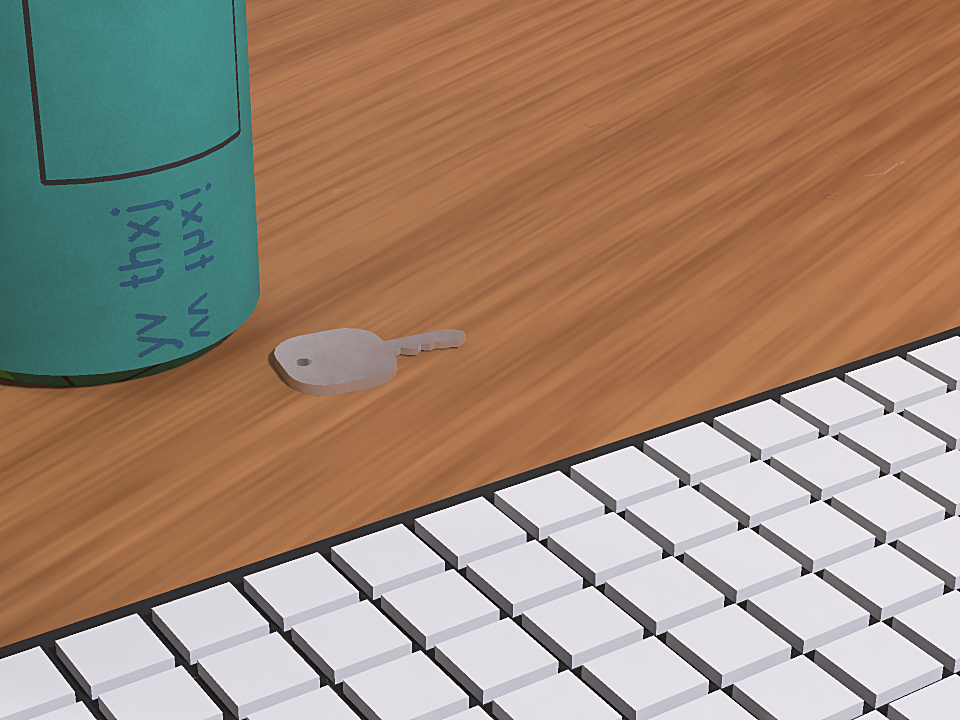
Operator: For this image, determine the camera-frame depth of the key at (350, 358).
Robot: ~49 cm
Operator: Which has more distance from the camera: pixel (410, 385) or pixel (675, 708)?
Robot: Pixel (410, 385)
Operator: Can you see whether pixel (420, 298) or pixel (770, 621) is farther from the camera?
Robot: Pixel (420, 298)
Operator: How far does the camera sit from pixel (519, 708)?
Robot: ~35 cm
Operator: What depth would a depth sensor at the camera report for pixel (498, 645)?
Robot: ~36 cm
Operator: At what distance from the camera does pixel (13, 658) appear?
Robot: ~36 cm
